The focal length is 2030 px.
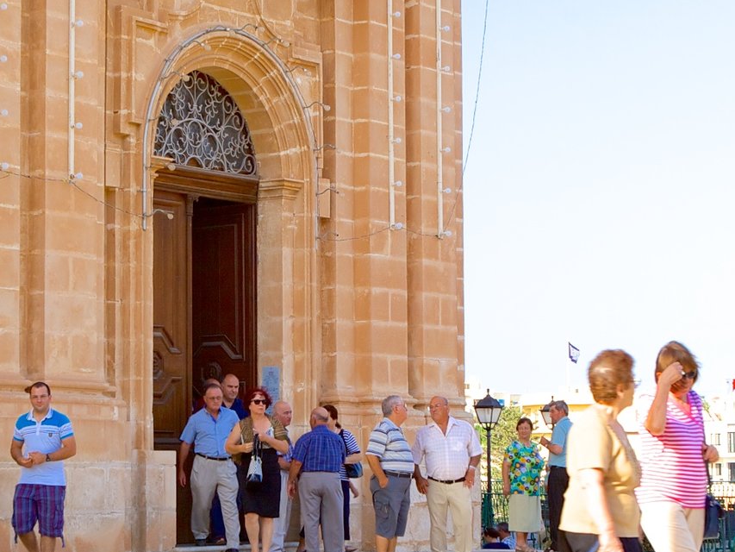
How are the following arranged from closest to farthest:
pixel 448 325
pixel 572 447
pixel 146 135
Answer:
pixel 572 447, pixel 146 135, pixel 448 325

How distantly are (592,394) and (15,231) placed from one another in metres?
9.04

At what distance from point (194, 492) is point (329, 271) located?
3290mm

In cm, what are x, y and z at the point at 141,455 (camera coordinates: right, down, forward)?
(-208, 165, 1869)

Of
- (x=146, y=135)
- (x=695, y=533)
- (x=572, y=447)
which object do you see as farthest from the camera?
(x=146, y=135)

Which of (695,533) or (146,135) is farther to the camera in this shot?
(146,135)

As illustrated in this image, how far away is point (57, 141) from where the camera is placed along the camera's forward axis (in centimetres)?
1772

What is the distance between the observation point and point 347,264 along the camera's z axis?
21349 millimetres

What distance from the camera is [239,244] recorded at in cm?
2119

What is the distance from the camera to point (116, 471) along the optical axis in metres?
18.0

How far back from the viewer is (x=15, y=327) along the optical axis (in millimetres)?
17266

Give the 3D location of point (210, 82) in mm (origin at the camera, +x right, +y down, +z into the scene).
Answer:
(-1611, -1986, 20685)

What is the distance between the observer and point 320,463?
18685 mm

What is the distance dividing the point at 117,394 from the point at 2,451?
1.95m

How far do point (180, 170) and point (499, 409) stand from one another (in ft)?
22.5

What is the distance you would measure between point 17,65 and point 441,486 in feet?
17.1

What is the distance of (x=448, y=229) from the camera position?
22.6 metres

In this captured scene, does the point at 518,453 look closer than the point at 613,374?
No

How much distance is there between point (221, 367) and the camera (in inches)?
824

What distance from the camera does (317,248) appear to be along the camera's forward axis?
2126 cm

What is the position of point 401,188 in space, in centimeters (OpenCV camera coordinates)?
(37, -95, 2190)

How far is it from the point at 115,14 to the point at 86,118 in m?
1.18

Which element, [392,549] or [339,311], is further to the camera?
[339,311]
